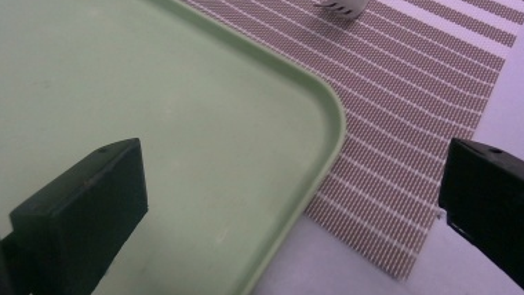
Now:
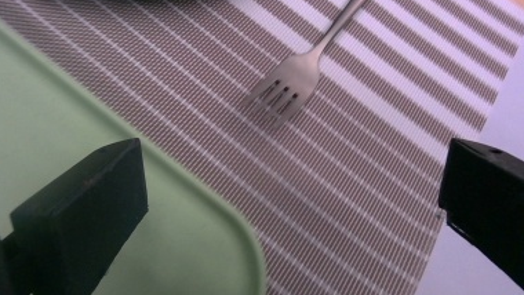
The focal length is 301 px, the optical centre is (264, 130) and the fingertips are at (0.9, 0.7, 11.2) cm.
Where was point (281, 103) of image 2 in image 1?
[337, 18]
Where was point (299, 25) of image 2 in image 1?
out of view
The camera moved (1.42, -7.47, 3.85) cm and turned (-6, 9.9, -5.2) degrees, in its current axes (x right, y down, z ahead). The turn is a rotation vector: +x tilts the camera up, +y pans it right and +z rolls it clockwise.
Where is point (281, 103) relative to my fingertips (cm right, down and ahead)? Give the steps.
Match in image 1: (337, 18)
Lens distortion: small
With the camera's turn undone = (337, 18) rotated by (6, -9.9, 5.2) degrees = (297, -11)
Disparity in y = -11 - 103 = -114 px
Pixels from centre = -11 - 130 = -141 px
Depth = (focal length · move down - pixels from centre · move ahead) / disparity = (301 · (-7.47) - (-141) · 3.85) / (-114) = (-2248.47 - (-542.85)) / (-114) = -1705.62 / (-114) = 15.0 cm
Right of the camera = (x - centre x) · depth / focal length = (281 - 264) · 15.0 / 301 = 0.8 cm
Down from the camera = (y - centre y) · depth / focal length = (103 - 130) · 15.0 / 301 = -1.3 cm
Offset = (right, down, depth) - fingertips = (0.8, -1.3, 15.0) - (0.9, 0.7, 11.2) = (-0.1, -2.0, 3.8) cm
Between the fingers? no
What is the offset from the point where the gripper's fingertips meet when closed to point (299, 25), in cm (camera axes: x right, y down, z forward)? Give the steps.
Match in image 1: out of view, so can't triangulate
Depth by eye ≈ 17.1 cm
Right of the camera = (x - centre x) · depth / focal length = (299 - 264) · 17.1 / 301 = 2.0 cm
Down from the camera = (y - centre y) · depth / focal length = (25 - 130) · 17.1 / 301 = -6.0 cm
Offset = (right, down, depth) - fingertips = (2.0, -6.0, 17.1) - (0.9, 0.7, 11.2) = (1.1, -6.7, 5.9) cm
Between the fingers? no
